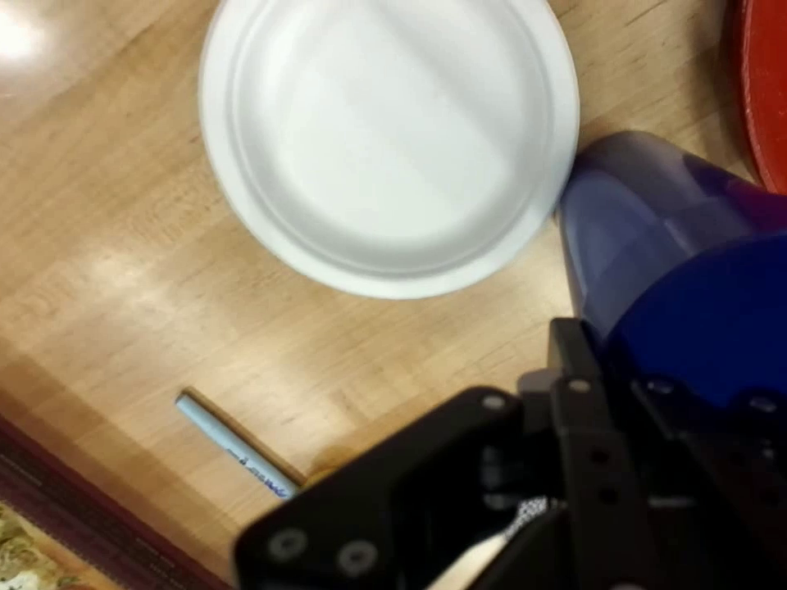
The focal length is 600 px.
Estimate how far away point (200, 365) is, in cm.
31.6
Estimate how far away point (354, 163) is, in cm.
26.3
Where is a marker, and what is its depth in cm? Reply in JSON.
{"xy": [235, 444], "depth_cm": 33.0}
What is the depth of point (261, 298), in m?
0.300
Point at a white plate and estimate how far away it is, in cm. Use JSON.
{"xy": [387, 147], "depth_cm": 26.1}
